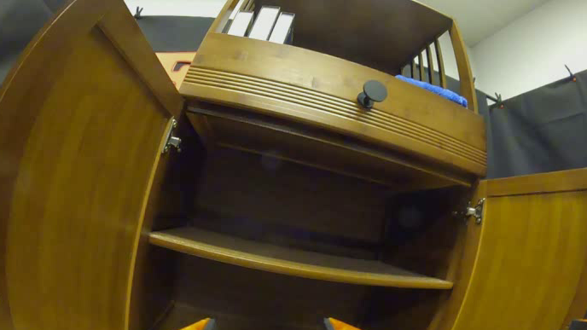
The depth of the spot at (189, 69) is 0.369 m.
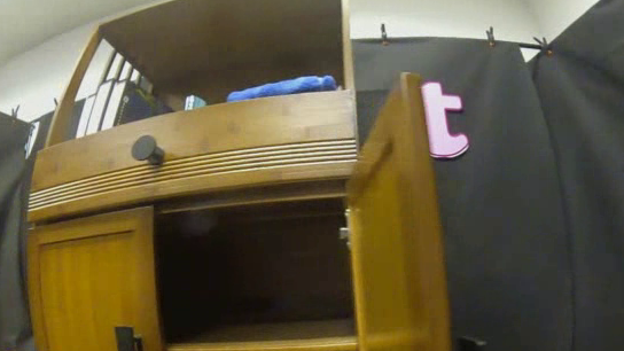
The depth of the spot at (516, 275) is 0.877 m.
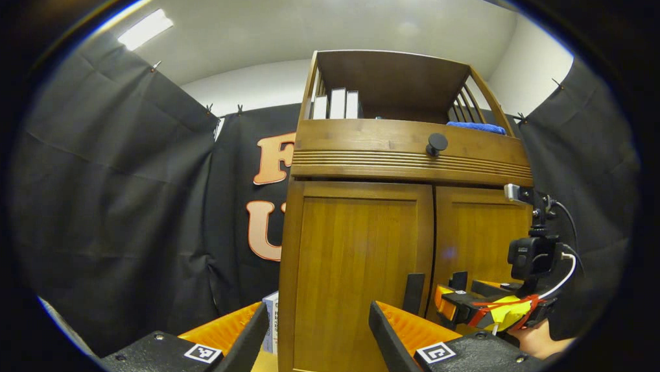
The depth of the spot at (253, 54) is 1.846 m.
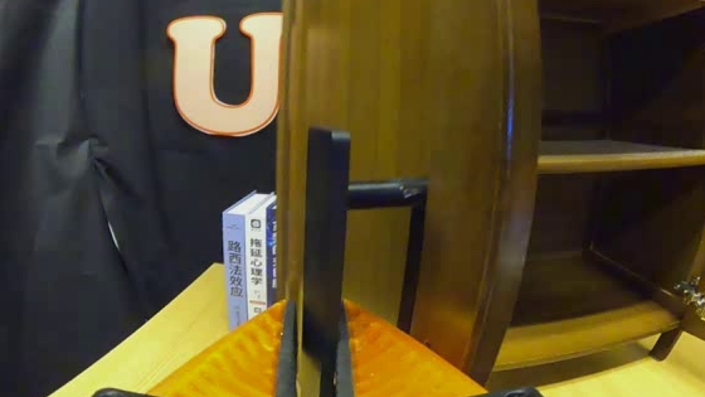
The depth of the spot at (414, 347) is 0.115 m.
